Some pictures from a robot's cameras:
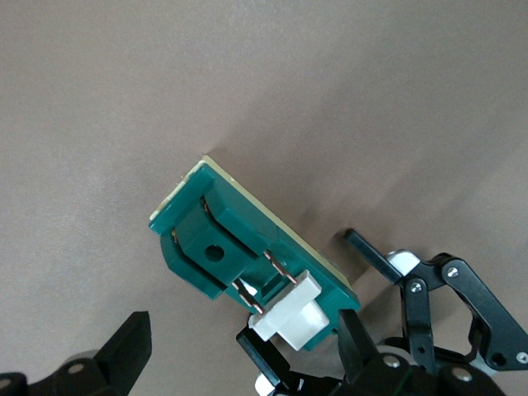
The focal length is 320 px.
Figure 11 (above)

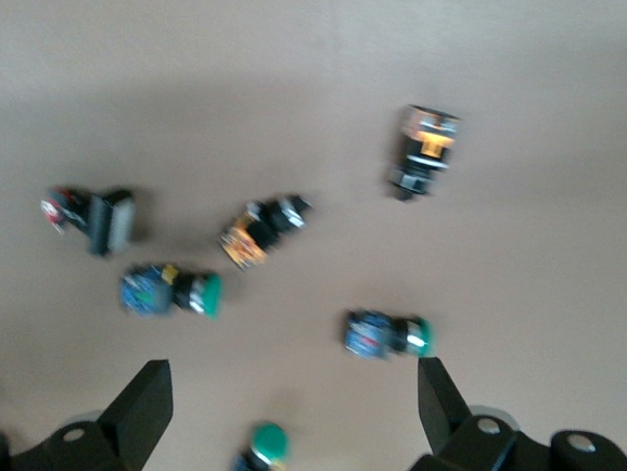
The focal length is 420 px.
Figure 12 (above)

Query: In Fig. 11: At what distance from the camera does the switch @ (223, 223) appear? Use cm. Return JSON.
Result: {"estimate_cm": 14.0}
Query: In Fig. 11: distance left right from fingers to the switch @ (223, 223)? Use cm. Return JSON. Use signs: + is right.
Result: {"right_cm": -0.8}
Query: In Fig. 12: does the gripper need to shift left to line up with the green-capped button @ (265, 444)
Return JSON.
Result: {"estimate": true}
